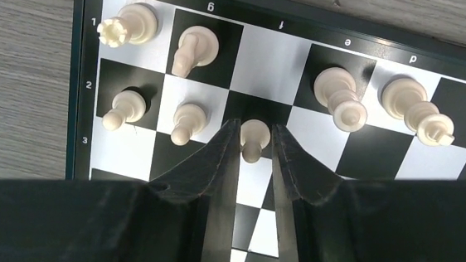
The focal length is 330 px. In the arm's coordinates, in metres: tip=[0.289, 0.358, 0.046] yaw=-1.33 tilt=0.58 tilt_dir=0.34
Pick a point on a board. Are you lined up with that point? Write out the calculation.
Board: at (277, 41)
Where the gripper would land: (255, 126)
Error right in the image ≈ 0.009 m
Error up in the image ≈ 0.040 m
Image right, in the arm's axes = (cos(yaw), sin(yaw)) = (cos(-1.33), sin(-1.33)) = (0.238, -0.971)
Image up, in the arm's axes = (-sin(yaw), cos(yaw)) = (0.971, 0.238)
Move = error right · image right + error up · image up = 0.009 · (0.238, -0.971) + 0.040 · (0.971, 0.238) = (0.041, 0.001) m
Goal = tip + move = (0.289, 0.358) + (0.041, 0.001) = (0.330, 0.359) m
Length of the move = √(0.041² + 0.001²) = 0.041 m
Lined up (within 0.02 m)? 0.041 ≥ 0.02, so no
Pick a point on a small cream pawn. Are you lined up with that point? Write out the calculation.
Small cream pawn: at (190, 120)
Where the gripper would land: (255, 126)
Error right in the image ≈ -0.031 m
Error up in the image ≈ 0.004 m
Image right, in the arm's axes = (cos(yaw), sin(yaw)) = (cos(-1.33), sin(-1.33)) = (0.238, -0.971)
Image up, in the arm's axes = (-sin(yaw), cos(yaw)) = (0.971, 0.238)
Move = error right · image right + error up · image up = -0.031 · (0.238, -0.971) + 0.004 · (0.971, 0.238) = (-0.003, 0.031) m
Goal = tip + move = (0.289, 0.358) + (-0.003, 0.031) = (0.286, 0.389) m
Length of the move = √((-0.003)² + 0.031²) = 0.031 m
Lined up (within 0.02 m)? 0.031 ≥ 0.02, so no
